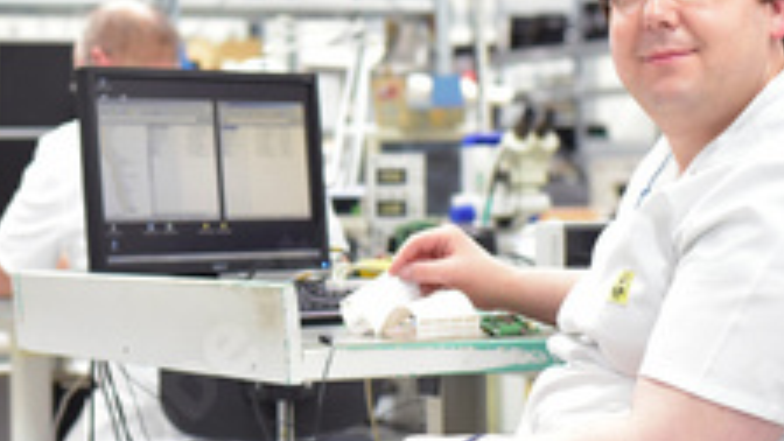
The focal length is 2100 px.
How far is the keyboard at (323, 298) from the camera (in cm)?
251.2
